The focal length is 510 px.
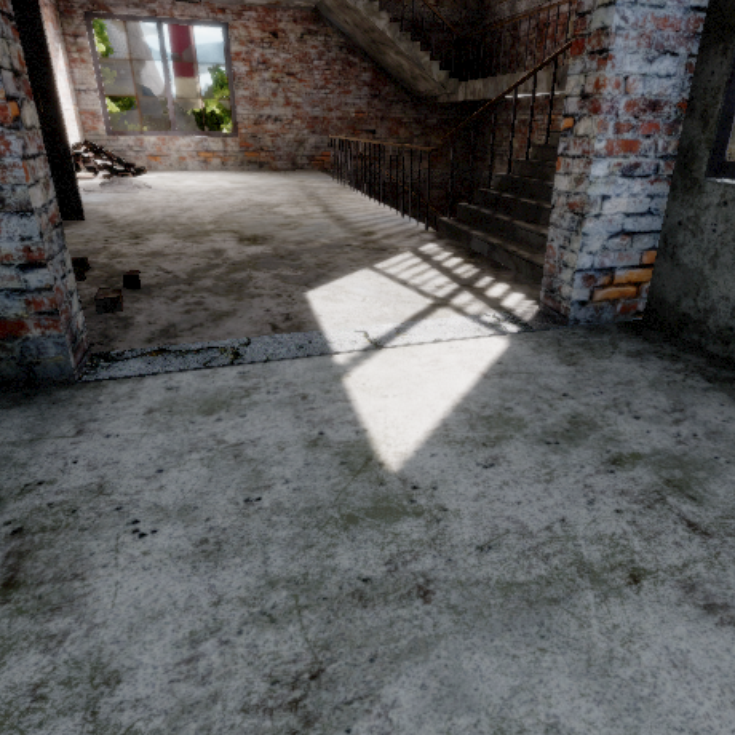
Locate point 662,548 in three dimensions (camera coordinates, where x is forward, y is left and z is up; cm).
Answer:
(134, -79, -48)

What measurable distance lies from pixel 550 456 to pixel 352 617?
0.87 metres

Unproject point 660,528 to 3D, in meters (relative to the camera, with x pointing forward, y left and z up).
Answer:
(1.41, -0.82, -0.44)

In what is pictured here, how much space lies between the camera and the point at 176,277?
12.0ft

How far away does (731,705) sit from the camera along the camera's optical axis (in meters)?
0.99

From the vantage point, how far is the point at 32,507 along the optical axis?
1.57 meters

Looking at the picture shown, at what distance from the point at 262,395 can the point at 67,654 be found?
3.63 ft

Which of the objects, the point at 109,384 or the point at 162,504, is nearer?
the point at 162,504

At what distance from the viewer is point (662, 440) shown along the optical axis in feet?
5.86

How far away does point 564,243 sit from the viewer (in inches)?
106

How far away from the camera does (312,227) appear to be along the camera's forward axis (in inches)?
210

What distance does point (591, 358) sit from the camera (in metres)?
2.40

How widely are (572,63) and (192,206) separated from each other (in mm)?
5301

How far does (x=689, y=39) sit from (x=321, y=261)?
273cm

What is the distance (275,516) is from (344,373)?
911 mm

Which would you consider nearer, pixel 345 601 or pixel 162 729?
pixel 162 729

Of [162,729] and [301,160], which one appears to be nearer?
[162,729]

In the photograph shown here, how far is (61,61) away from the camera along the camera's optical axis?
9.45 m

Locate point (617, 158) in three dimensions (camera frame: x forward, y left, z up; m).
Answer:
(2.40, -1.25, 1.05)

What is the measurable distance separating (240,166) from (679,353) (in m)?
10.9

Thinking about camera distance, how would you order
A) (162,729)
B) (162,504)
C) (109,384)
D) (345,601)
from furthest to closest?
1. (109,384)
2. (162,504)
3. (345,601)
4. (162,729)

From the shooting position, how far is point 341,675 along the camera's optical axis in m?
1.09

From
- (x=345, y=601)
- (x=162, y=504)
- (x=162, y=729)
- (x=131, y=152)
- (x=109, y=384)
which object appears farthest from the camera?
(x=131, y=152)
